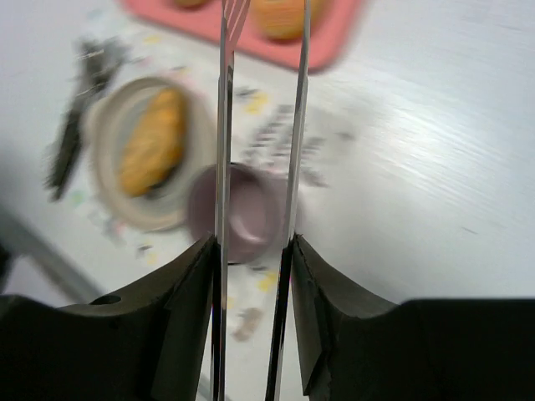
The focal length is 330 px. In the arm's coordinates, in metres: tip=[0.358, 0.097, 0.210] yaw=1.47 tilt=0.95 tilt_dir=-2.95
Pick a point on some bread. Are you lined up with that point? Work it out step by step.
Bread: pixel (155, 146)
Spot straight below the gripper: (333, 224)
Offset right in the image ~ -0.184 m
Offset up in the image ~ 0.081 m
Image right, in the arm's axes = (cos(yaw), sin(yaw)) = (cos(1.47), sin(1.47)) = (0.101, 0.995)
Image up, in the arm's axes = (-sin(yaw), cos(yaw)) = (-0.995, 0.101)
Move = offset right * image right + offset up * image up = -0.184 * (0.101, 0.995) + 0.081 * (-0.995, 0.101) = (-0.099, -0.175) m
Goal = tip + move = (0.358, 0.097) + (-0.099, -0.175) = (0.259, -0.078) m
Distance to move = sqrt((-0.099)**2 + (-0.175)**2) = 0.201 m
Lined up (within 0.02 m)? 0.201 >= 0.02, so no
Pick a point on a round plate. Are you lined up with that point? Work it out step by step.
Round plate: pixel (159, 210)
Spot straight below the gripper: (333, 224)
Offset right in the image ~ -0.216 m
Offset up in the image ~ 0.011 m
Image right, in the arm's axes = (cos(yaw), sin(yaw)) = (cos(1.47), sin(1.47)) = (0.101, 0.995)
Image up, in the arm's axes = (-sin(yaw), cos(yaw)) = (-0.995, 0.101)
Move = offset right * image right + offset up * image up = -0.216 * (0.101, 0.995) + 0.011 * (-0.995, 0.101) = (-0.033, -0.214) m
Goal = tip + move = (0.358, 0.097) + (-0.033, -0.214) = (0.325, -0.117) m
Distance to move = sqrt((-0.033)**2 + (-0.214)**2) = 0.217 m
Lined up (within 0.02 m)? 0.217 >= 0.02, so no
